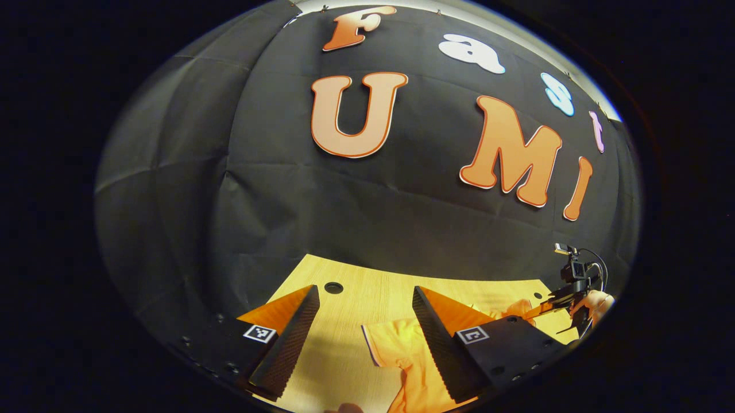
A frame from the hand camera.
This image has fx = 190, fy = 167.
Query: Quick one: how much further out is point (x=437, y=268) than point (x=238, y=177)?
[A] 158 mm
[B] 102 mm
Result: B
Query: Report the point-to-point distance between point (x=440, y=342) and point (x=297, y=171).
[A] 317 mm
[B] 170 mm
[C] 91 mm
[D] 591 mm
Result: D
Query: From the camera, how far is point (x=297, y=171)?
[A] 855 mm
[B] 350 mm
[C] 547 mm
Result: C
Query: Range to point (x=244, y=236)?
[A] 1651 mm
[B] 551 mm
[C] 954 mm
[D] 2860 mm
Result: B
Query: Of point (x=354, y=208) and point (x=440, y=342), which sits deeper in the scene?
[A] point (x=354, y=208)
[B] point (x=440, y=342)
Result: A
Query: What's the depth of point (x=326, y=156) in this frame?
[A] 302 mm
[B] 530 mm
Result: B
